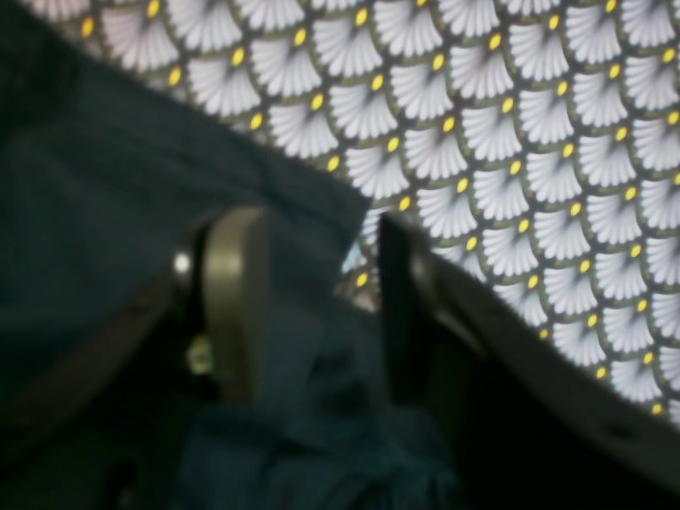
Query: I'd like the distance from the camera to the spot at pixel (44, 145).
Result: 18.8 cm
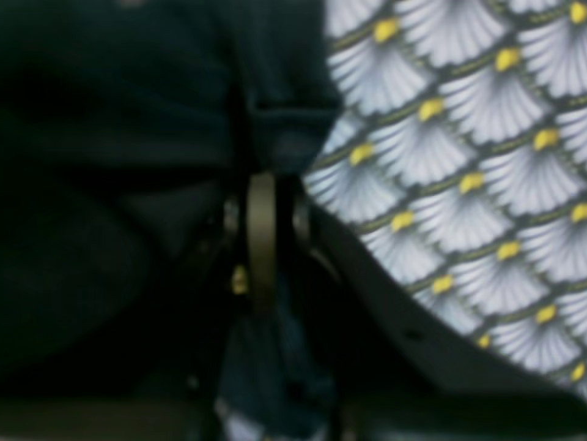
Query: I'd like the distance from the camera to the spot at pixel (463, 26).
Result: 10.4 cm
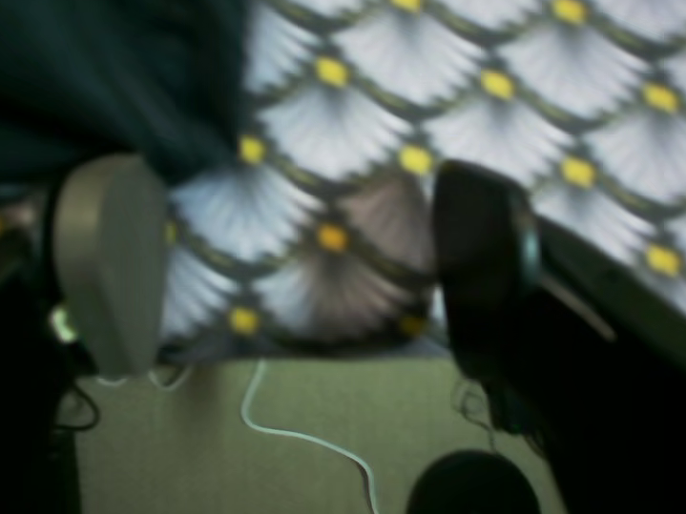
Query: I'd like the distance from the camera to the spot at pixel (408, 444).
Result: 88.1 cm
